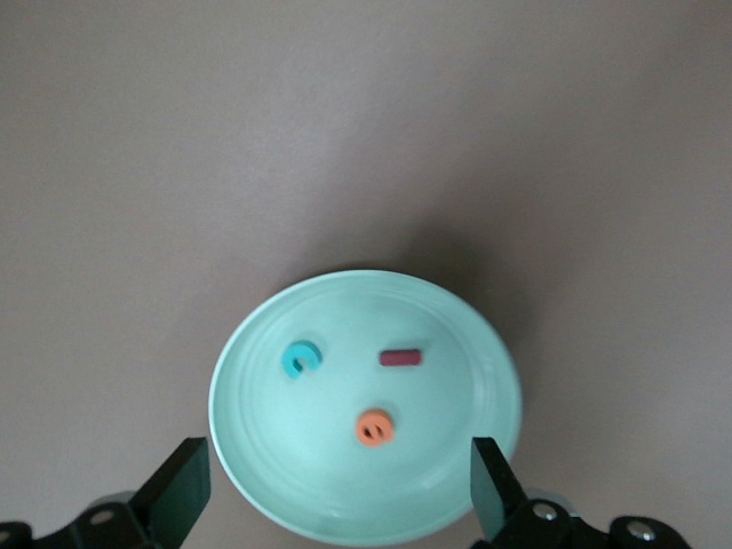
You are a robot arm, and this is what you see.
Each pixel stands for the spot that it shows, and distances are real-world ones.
* **the spot at column 71, row 246 → the spot at column 351, row 249 length:** 175 millimetres
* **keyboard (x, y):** not visible
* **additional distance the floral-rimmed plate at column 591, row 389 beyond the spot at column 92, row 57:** not visible
